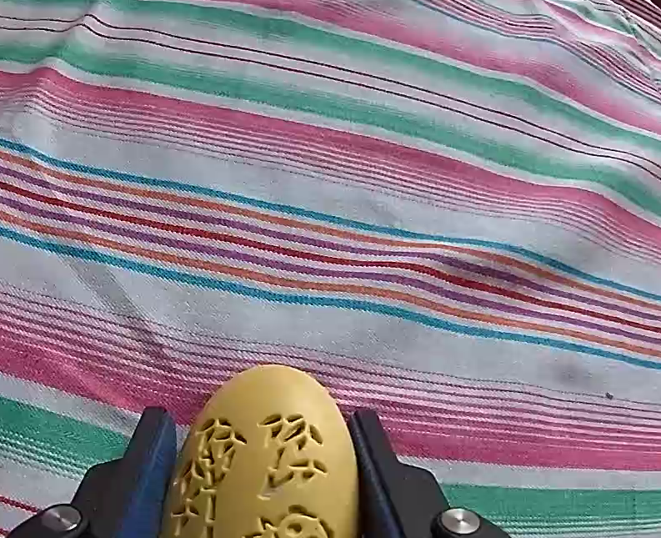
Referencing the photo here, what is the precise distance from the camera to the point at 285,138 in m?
0.175

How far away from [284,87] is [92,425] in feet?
0.460

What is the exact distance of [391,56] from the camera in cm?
21.6

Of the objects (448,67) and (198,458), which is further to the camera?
(448,67)

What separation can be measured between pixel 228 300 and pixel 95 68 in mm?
112

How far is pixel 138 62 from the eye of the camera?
179 mm

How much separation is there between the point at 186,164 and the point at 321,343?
7.3 cm

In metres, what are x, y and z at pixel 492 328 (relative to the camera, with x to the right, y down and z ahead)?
(0.051, 0.018, 0.155)

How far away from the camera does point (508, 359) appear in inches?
5.93

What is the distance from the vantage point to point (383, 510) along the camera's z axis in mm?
86

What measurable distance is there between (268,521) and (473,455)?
0.067 metres

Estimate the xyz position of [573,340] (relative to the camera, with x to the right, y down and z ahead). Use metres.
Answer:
(0.084, 0.023, 0.161)

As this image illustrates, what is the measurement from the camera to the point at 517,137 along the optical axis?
0.680ft

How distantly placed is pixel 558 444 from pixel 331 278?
0.087 meters

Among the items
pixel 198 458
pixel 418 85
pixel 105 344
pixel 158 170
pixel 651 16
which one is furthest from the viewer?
pixel 651 16

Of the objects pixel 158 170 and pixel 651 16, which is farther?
pixel 651 16

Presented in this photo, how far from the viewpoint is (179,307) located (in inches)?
5.30

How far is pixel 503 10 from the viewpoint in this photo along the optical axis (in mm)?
268

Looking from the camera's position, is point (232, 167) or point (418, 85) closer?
point (232, 167)

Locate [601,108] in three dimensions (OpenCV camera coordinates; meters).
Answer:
(0.150, -0.087, 0.241)

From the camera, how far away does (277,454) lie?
0.097 m

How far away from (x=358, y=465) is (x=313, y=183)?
0.314 ft

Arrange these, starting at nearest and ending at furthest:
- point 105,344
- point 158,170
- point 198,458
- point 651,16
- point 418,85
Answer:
point 198,458 → point 105,344 → point 158,170 → point 418,85 → point 651,16
